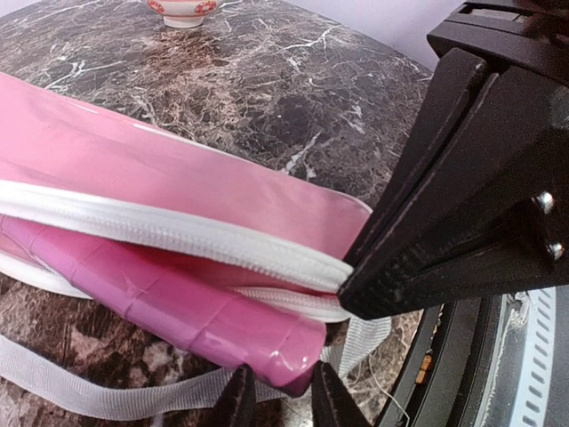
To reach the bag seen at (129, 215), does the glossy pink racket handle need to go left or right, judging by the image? left
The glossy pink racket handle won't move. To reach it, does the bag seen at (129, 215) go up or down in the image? down
